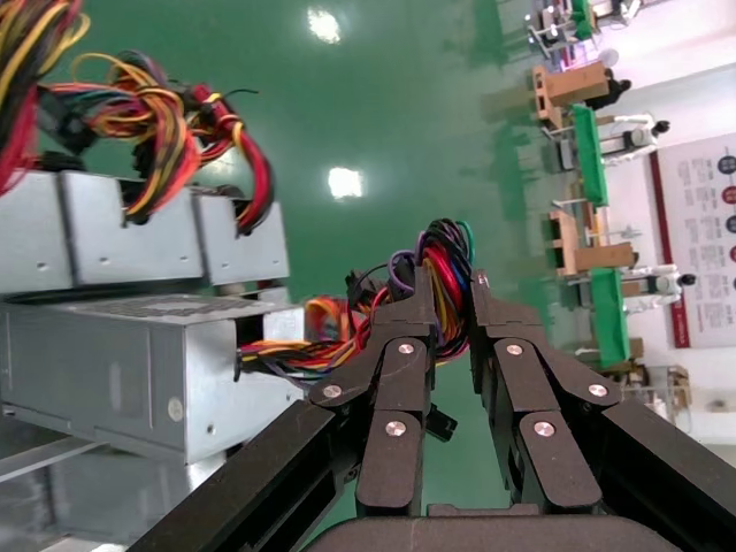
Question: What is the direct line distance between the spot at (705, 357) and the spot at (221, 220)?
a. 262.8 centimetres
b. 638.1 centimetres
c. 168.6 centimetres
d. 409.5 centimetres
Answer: b

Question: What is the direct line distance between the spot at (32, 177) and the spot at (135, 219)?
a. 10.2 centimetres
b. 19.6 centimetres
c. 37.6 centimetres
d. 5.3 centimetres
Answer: d

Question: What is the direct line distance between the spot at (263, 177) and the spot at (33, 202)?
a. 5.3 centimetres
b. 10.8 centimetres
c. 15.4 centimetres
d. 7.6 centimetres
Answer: c

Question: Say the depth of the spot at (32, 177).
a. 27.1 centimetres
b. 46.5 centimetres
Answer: a

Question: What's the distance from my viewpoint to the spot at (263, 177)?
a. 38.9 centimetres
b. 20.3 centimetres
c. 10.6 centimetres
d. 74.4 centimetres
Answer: a

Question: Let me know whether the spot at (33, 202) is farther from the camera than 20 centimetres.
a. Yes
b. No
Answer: a

